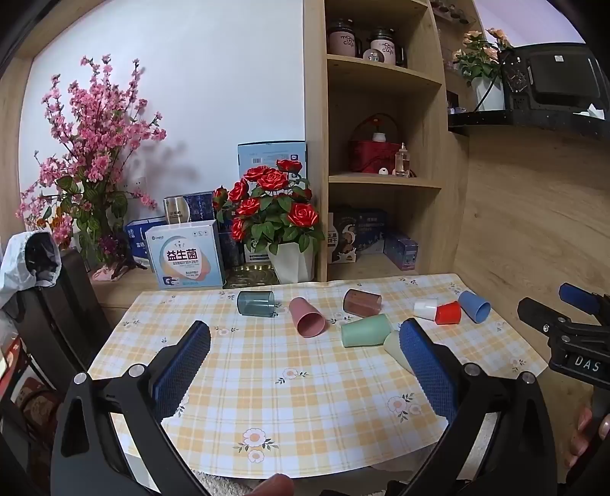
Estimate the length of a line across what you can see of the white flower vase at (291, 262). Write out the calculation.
Real size ~ 12.6 cm
Opposite edges: (272, 265), (313, 260)
Apparent size = sqrt((313 - 272)**2 + (265 - 260)**2) = 41 px
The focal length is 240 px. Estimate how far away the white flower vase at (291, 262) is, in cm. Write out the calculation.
Distance = focal length * real size / apparent size = 240 * 12.6 / 41 = 73.8 cm
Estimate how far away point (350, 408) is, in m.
0.34
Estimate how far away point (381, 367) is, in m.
0.43
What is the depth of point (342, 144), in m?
0.87
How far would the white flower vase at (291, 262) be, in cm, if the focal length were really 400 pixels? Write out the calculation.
Distance = focal length * real size / apparent size = 400 * 12.6 / 41 = 122.9 cm
